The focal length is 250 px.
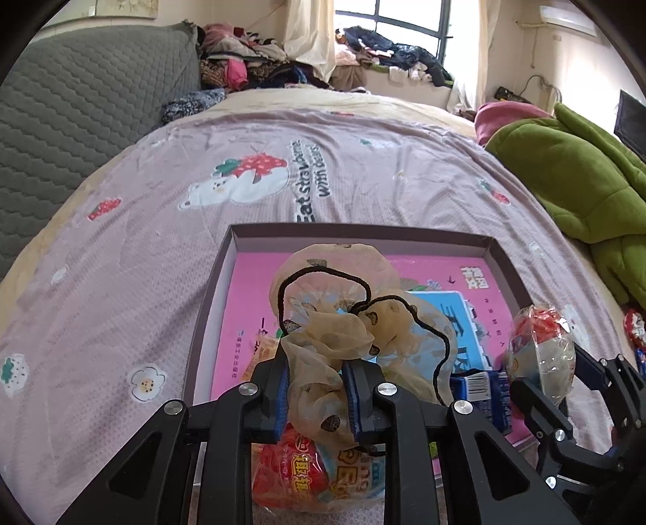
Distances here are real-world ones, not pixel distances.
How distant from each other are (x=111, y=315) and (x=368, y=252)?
0.235m

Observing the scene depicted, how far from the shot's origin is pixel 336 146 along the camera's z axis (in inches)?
16.49

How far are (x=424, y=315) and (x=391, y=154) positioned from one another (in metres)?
0.412

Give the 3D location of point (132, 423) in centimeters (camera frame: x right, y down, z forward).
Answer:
(-13.7, 10.7, 12.0)

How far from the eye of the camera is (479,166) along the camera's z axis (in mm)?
446

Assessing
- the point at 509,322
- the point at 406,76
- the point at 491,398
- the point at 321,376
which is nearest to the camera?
the point at 321,376

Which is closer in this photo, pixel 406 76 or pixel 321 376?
pixel 321 376

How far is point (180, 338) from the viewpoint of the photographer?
0.573 feet

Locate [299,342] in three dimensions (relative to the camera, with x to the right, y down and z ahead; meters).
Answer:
(-0.008, 0.026, 0.095)

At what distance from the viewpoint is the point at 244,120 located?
1.766ft

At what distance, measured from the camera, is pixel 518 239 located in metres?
0.287

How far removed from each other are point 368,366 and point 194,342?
0.121m

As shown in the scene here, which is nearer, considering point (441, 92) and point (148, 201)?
point (148, 201)

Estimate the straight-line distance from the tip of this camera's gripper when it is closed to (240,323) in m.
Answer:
0.087

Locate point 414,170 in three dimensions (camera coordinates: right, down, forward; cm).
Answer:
(16.6, -18.5, 38.3)

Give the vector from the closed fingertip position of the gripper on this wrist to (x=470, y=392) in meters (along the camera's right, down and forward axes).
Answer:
(0.104, 0.044, 0.003)

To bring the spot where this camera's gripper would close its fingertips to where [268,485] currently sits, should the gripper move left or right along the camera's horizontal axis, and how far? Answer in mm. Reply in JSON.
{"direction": "left", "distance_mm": 23}

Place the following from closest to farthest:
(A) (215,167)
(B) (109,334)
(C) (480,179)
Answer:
(B) (109,334)
(A) (215,167)
(C) (480,179)

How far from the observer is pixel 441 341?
0.333 ft

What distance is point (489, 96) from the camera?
1.699 metres

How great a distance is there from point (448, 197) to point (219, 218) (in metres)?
0.330

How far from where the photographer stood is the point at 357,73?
1.746 metres

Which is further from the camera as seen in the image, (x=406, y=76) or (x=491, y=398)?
(x=406, y=76)

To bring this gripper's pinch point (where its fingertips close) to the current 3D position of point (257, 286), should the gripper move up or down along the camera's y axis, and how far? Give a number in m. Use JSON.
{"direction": "up", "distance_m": 0.027}

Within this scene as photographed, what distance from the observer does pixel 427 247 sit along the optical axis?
0.813 feet

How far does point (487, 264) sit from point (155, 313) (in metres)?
0.351

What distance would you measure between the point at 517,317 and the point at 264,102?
1.046 m
